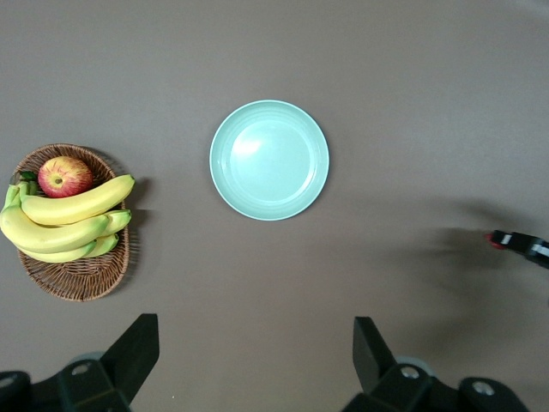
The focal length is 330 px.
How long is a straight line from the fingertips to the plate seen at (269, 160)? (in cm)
Close to 42.9cm.

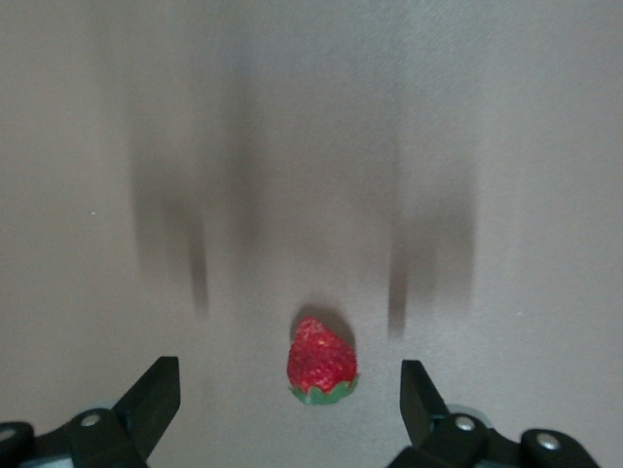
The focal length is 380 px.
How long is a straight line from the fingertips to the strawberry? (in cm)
Close to 2.0cm.

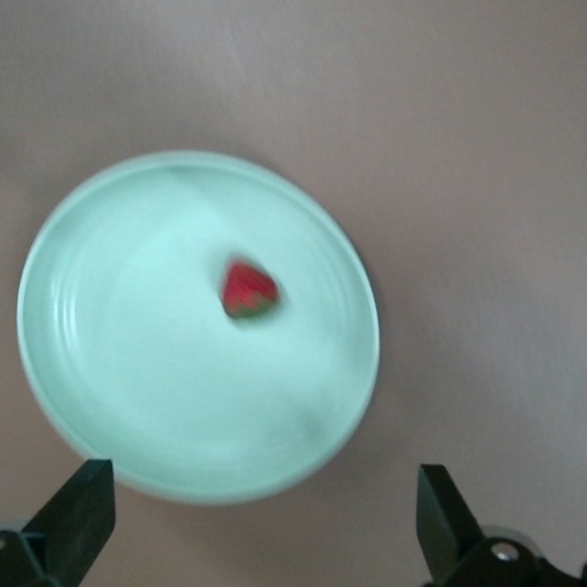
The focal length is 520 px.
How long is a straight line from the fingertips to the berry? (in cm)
Close to 13.5cm.

